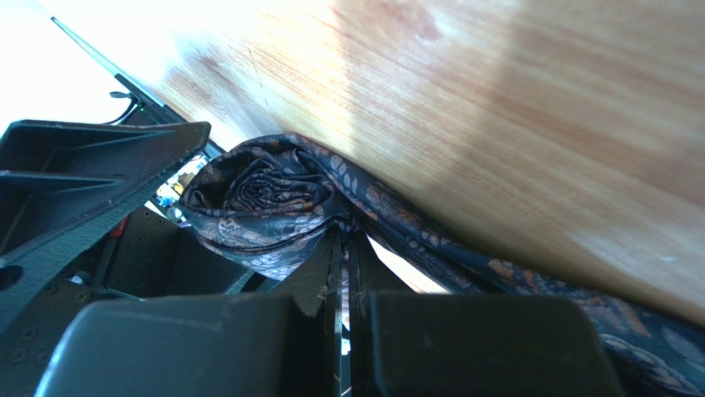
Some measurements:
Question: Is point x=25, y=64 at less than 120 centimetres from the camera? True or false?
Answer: True.

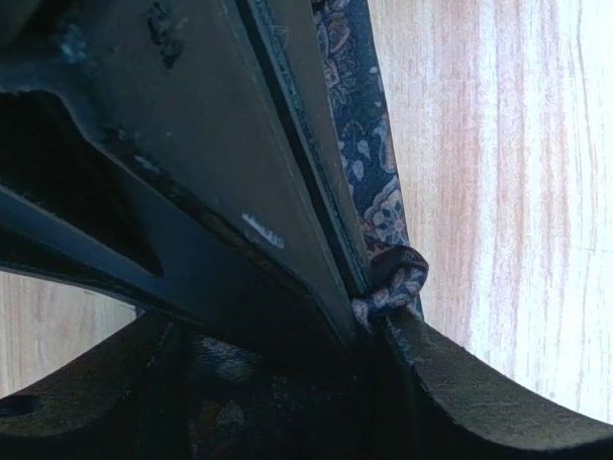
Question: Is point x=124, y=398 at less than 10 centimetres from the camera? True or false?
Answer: True.

